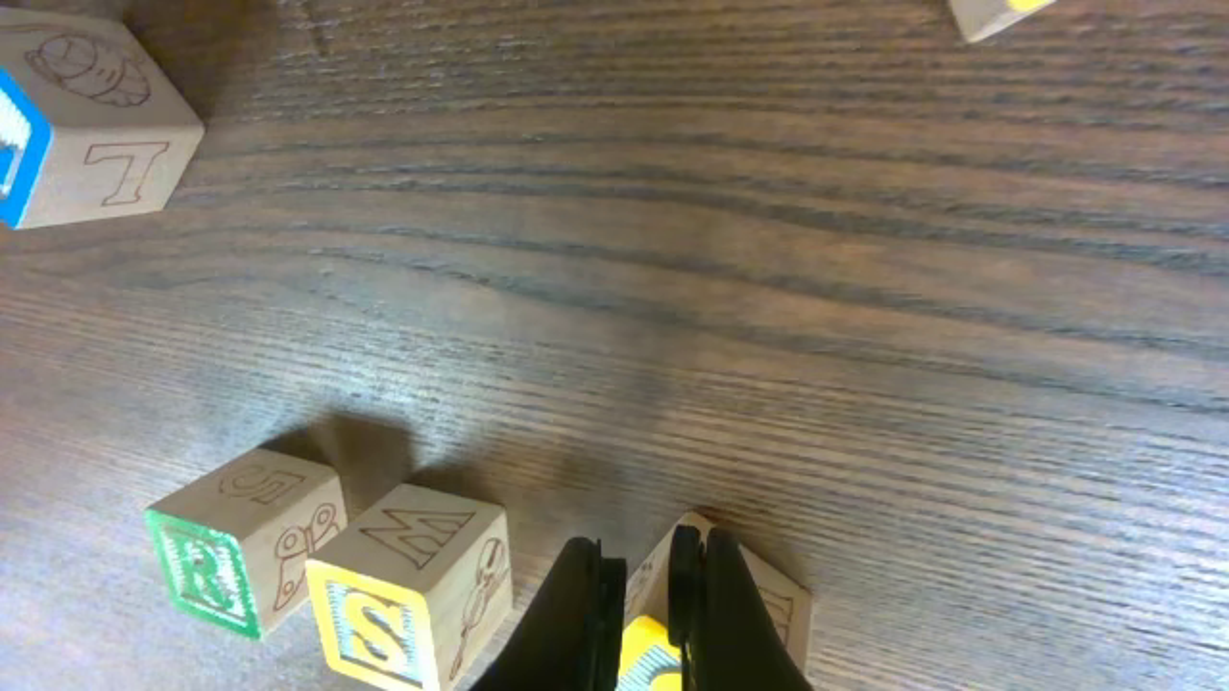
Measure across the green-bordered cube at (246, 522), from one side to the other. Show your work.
Physical span: about 4.0 cm
Opposite edges: (218, 468), (293, 611)
Span in pixels = sqrt((293 - 218)^2 + (611 - 468)^2) = 161 px
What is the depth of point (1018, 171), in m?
0.088
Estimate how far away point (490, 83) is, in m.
0.112
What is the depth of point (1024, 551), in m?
0.104
